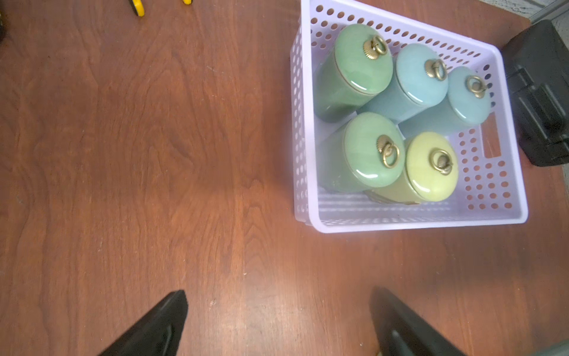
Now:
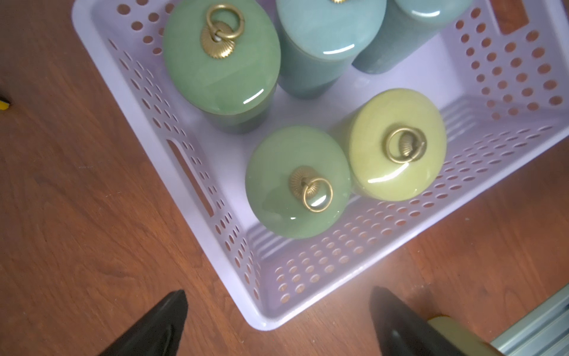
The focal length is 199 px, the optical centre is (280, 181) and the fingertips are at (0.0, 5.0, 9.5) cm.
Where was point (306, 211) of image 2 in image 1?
[380, 163]
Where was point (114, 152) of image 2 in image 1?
[236, 74]
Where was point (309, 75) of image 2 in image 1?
[391, 106]
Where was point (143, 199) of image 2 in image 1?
[236, 114]
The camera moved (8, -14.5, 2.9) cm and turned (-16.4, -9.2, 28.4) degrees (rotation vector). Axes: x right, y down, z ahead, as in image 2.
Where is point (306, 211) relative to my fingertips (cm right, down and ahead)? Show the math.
Match in image 1: (380, 163)
Lens distortion: small
Without the rotation = (380, 163) rotated by (16.4, 9.2, -28.4) degrees = (396, 33)
Shift in y = 33 - 211 = -178 px
Pixels from centre = 33 - 181 = -148 px
Depth = (focal length * move down - pixels from centre * move ahead) / shift = (199 * (-14.5) - (-148) * 2.9) / (-178) = (-2885.5 - (-429.2)) / (-178) = -2456.3 / (-178) = 13.8 cm
Right of the camera = (x - centre x) * depth / focal length = (306 - 280) * 13.8 / 199 = 1.8 cm
Down from the camera = (y - centre y) * depth / focal length = (211 - 181) * 13.8 / 199 = 2.1 cm
From the fingertips = (right, down, depth) - fingertips = (1.8, 2.1, 13.8) - (0.0, 5.0, 9.5) = (1.8, -2.9, 4.3) cm
Between the fingers? no
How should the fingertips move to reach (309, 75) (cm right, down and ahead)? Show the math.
Match in image 1: (391, 106)
Lens distortion: small
Without the rotation = (391, 106) rotated by (16.4, 9.2, -28.4) degrees = (383, -55)
Shift in y = -55 - 75 = -130 px
Pixels from centre = -55 - 181 = -236 px
Depth = (focal length * move down - pixels from centre * move ahead) / shift = (199 * (-14.5) - (-236) * 2.9) / (-130) = (-2885.5 - (-684.4)) / (-130) = -2201.1 / (-130) = 16.9 cm
Right of the camera: about 2.5 cm
Down from the camera: about -8.4 cm
From the fingertips = (right, down, depth) - fingertips = (2.5, -8.4, 16.9) - (0.0, 5.0, 9.5) = (2.5, -13.4, 7.4) cm
Between the fingers? no
